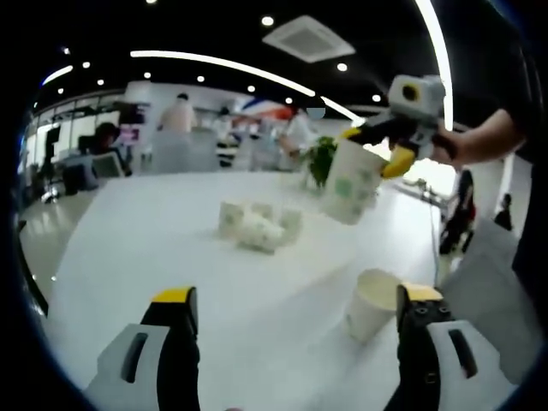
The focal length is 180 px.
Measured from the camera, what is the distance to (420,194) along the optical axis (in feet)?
8.610

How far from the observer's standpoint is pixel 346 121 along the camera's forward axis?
531.2 centimetres

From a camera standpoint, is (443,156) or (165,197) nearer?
(443,156)

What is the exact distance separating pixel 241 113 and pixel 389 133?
208.46 inches

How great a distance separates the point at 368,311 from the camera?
0.521 feet

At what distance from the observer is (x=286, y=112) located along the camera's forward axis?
5332 millimetres

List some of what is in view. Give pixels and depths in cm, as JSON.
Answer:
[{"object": "single paper cup", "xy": [370, 303], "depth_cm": 15.5}, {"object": "tabletop", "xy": [154, 248], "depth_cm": 28.4}, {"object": "held cup", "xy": [349, 182], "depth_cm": 18.2}]

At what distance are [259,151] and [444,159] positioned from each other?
2.512 meters

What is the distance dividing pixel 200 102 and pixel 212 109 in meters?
0.403

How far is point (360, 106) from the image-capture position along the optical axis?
442.7 centimetres

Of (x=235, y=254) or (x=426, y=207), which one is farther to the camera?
(x=426, y=207)

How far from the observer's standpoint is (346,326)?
0.194 metres

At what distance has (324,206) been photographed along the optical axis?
0.213 m

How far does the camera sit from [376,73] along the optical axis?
8.380 ft

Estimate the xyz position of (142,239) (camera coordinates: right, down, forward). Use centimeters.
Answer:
(-32.9, 6.3, 29.6)

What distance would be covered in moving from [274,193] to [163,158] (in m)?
0.690

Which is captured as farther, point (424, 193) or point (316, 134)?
point (424, 193)

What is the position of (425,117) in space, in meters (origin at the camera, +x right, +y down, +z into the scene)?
(0.185, -0.129, 0.179)
